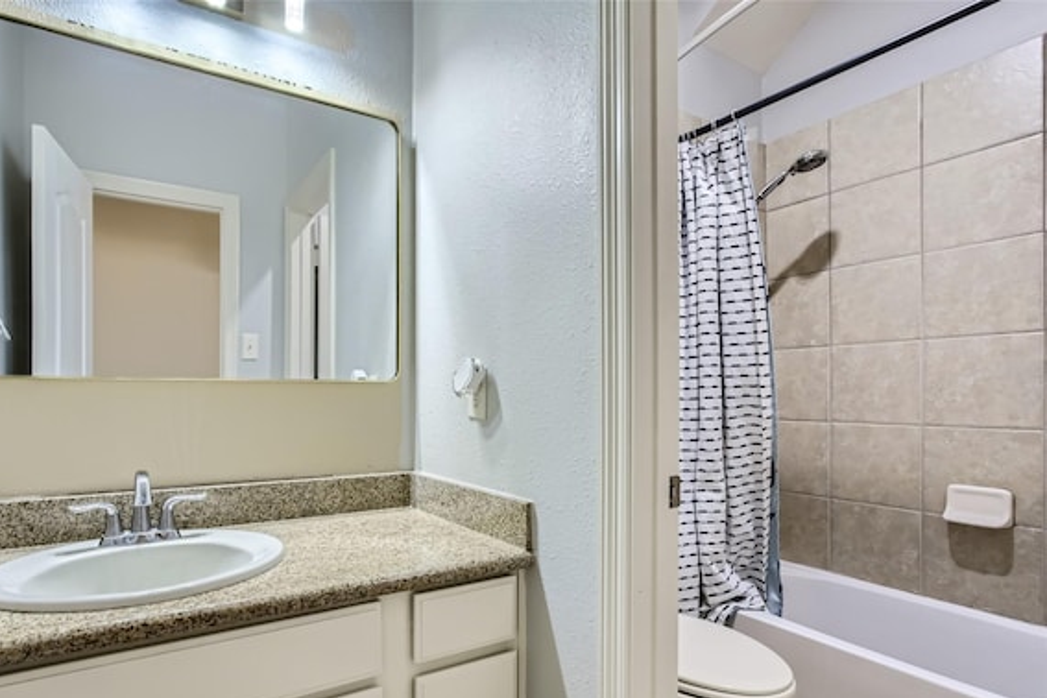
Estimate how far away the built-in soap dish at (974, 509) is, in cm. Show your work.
Endpoints: (945, 503), (1014, 510)
Physical span ≈ 22.7 cm
Span in the image = √((1014 − 945)² + (510 − 503)²) = 69 px
Focal length ≈ 560 px
Distance = focal length × physical span / span in the image = 560 × 22.7 / 69 = 184.2 cm
